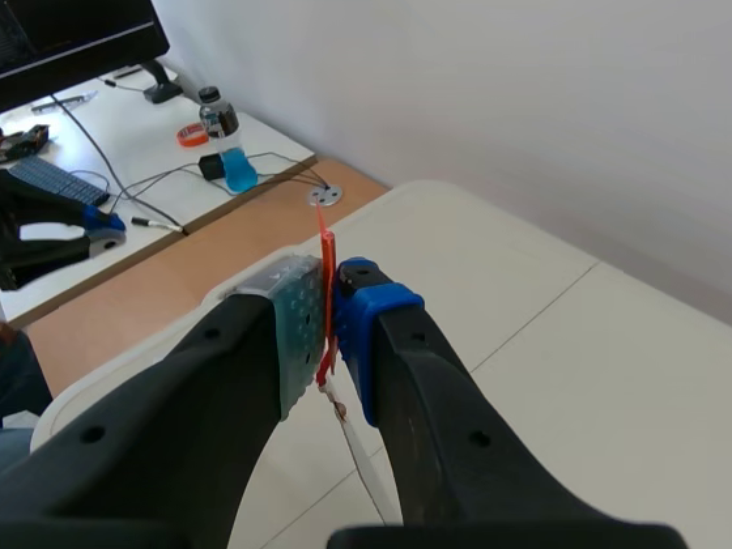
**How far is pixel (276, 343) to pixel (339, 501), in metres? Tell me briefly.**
Around 0.340m.

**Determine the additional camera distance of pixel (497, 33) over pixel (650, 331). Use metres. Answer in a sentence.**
Pixel (497, 33) sits 0.183m further back.

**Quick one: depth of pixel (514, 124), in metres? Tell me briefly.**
Depth: 0.706m.

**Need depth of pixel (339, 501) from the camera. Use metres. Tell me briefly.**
Close to 0.403m.

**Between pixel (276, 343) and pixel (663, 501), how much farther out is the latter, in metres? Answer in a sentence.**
Pixel (663, 501) is 0.257m farther back.

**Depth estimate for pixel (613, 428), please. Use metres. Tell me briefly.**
0.406m or so.

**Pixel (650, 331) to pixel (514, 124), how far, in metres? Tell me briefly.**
About 0.363m apart.

